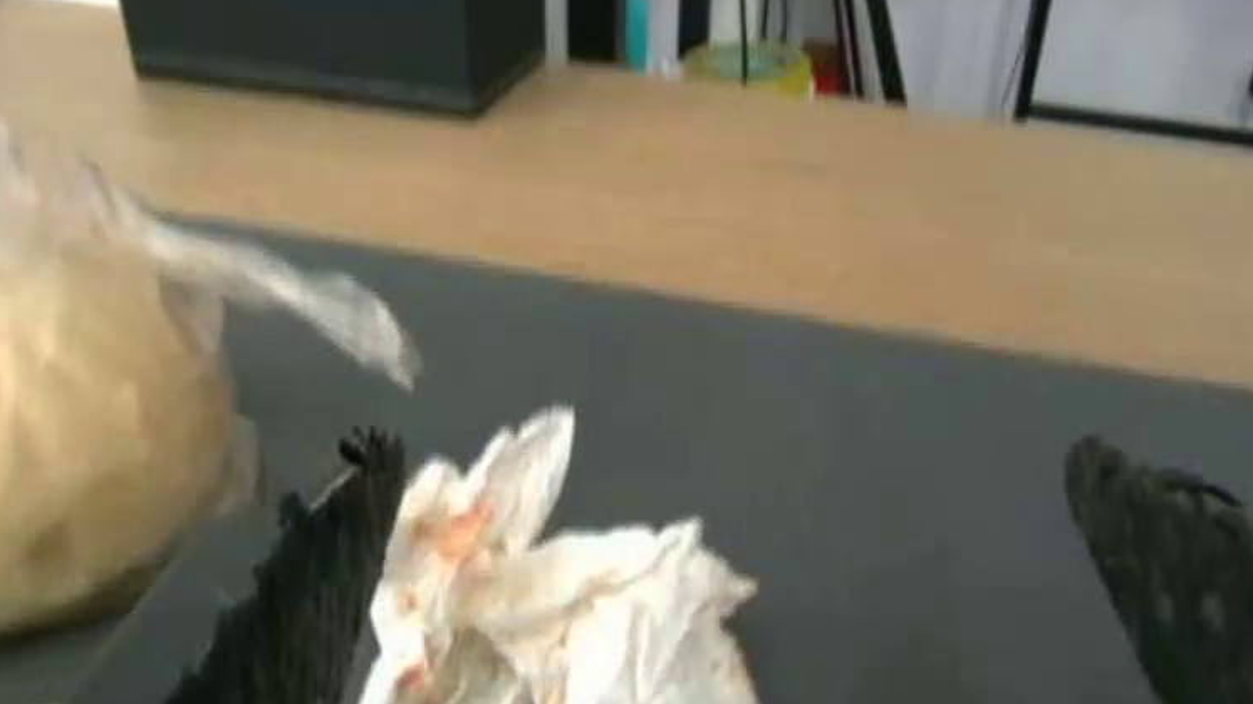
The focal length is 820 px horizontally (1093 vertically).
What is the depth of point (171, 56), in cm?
44.5
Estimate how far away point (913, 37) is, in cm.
255.4
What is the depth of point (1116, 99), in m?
2.511
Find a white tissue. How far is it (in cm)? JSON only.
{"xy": [591, 631], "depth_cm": 14.5}
